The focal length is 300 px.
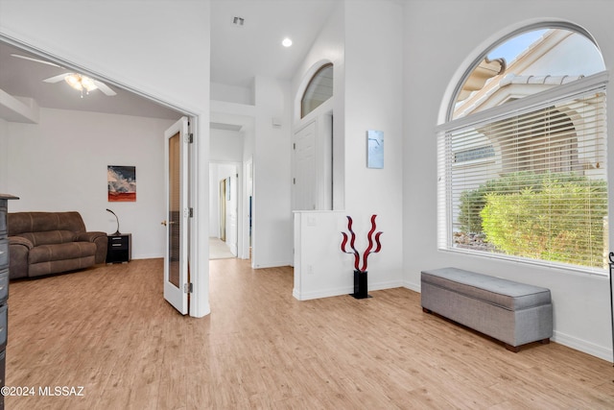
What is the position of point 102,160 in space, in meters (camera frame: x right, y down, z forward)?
(-4.20, -0.90, 6.21)

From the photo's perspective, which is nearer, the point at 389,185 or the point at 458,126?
the point at 458,126

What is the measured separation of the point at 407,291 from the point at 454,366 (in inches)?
75.4

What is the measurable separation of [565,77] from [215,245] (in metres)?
8.20

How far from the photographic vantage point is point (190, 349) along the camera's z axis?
241 centimetres

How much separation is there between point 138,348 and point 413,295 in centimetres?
308

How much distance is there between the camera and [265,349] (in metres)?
2.40

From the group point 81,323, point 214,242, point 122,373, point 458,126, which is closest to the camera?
point 122,373

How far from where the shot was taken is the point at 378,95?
4.14 m

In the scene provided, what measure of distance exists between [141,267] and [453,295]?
17.1ft

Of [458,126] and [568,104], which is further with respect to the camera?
[458,126]

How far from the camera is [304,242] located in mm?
3703

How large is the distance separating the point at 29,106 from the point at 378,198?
6.31 metres

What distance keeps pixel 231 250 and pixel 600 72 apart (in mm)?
6860

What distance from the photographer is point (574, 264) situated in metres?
2.51

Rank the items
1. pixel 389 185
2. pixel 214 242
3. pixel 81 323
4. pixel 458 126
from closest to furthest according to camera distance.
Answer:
pixel 81 323 → pixel 458 126 → pixel 389 185 → pixel 214 242

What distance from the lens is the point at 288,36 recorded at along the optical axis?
480cm

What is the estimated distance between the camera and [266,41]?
16.0ft

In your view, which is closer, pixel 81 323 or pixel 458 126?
pixel 81 323

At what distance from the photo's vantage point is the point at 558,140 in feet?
8.55

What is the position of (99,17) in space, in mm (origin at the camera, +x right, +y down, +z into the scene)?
(-1529, -1377, 2230)

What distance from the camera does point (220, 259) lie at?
6.37 m

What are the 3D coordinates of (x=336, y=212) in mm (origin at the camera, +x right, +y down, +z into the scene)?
(374, 98, 3873)
